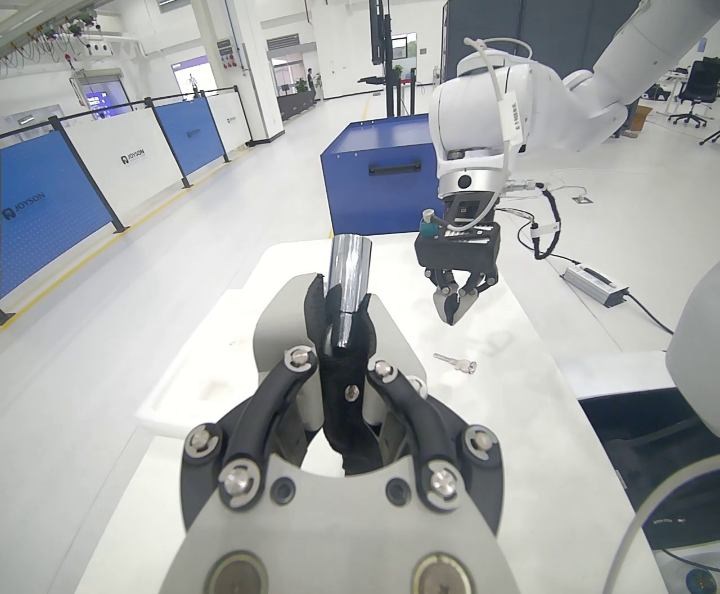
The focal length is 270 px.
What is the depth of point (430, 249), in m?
0.24
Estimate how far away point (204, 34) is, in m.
4.39
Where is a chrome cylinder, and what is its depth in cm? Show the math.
Location: (349, 275)
Edge pixels: (328, 289), (366, 293)
Span in the image = sqrt((366 - 328)^2 + (293 - 289)^2) = 38 px
Real span ≈ 1.8 cm
Distance from the camera = focal length * real span / span in the image = 270 * 1.8 / 38 = 12.8 cm
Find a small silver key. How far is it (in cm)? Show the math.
Location: (466, 365)
Edge pixels: (434, 357), (475, 369)
Span in the image = sqrt((475 - 434)^2 + (369 - 357)^2) = 43 px
Real span ≈ 6.3 cm
Distance from the camera = focal length * real span / span in the image = 270 * 6.3 / 43 = 39.6 cm
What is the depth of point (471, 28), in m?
2.72
